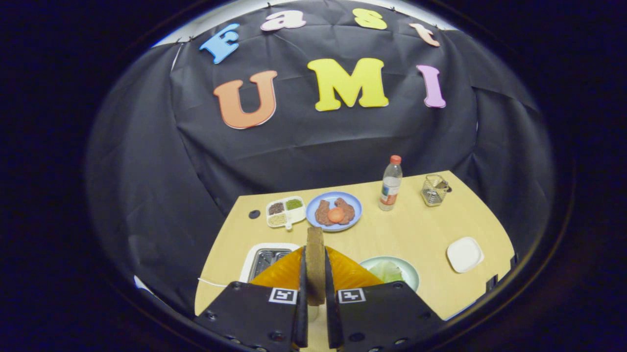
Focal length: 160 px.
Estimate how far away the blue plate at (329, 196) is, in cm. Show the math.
Physical size: about 20.6 cm
Edges: (306, 211), (362, 211)
Apparent size = 362 - 306 = 56 px
Depth = focal length * physical size / apparent size = 160 * 20.6 / 56 = 58.9 cm
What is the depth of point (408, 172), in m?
0.85
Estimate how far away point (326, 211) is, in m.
0.57
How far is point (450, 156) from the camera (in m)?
0.79
